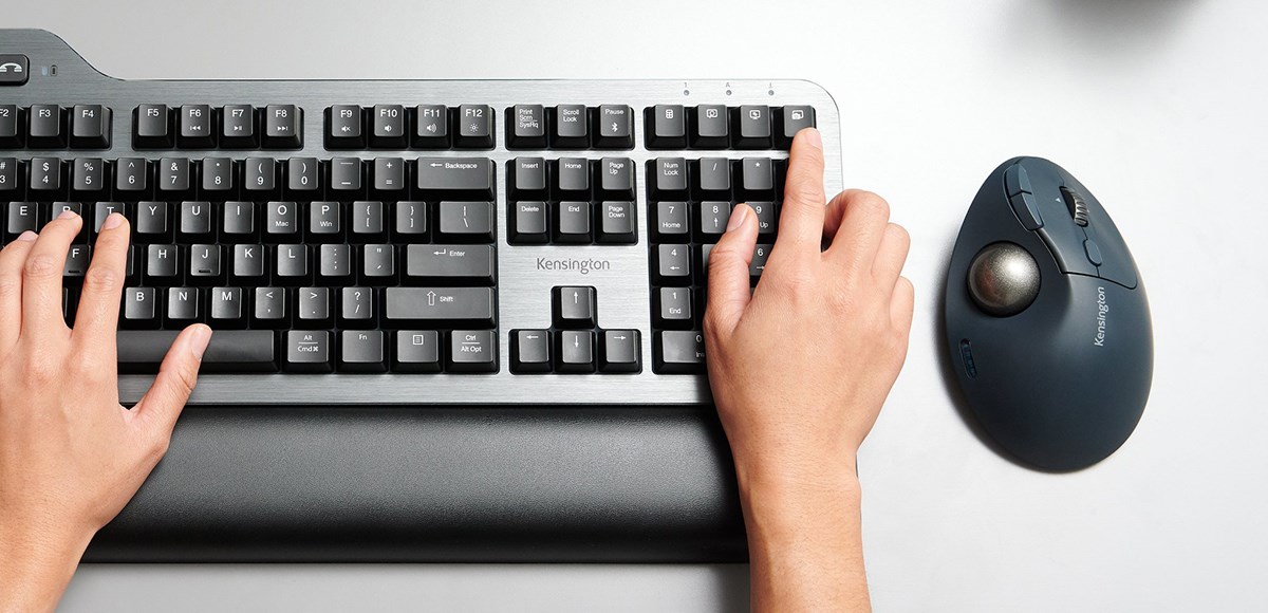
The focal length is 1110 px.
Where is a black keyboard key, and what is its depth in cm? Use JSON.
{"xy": [213, 357], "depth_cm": 48.5}
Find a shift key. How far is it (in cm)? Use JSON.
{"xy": [440, 304], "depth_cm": 48.8}
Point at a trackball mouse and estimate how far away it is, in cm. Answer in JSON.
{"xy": [1048, 320], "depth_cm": 47.9}
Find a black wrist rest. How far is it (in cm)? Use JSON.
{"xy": [435, 487], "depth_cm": 48.6}
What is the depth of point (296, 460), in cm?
48.8
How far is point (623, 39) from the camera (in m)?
0.553
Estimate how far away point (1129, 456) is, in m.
0.515
